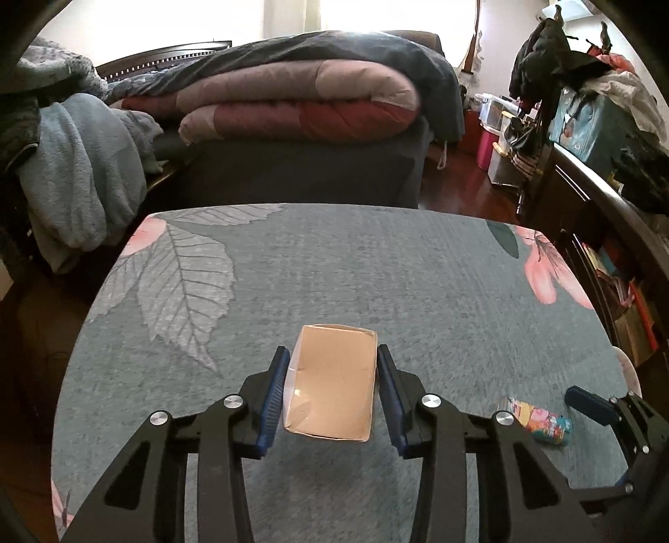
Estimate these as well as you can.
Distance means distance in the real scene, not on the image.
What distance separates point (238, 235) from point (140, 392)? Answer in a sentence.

It's about 16.6 centimeters.

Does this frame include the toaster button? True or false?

False

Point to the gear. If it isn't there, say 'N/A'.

N/A

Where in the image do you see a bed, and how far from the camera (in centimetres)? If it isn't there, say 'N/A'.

(293, 104), 39.5 centimeters

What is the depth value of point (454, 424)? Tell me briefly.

Somewhere near 6.1 centimeters.

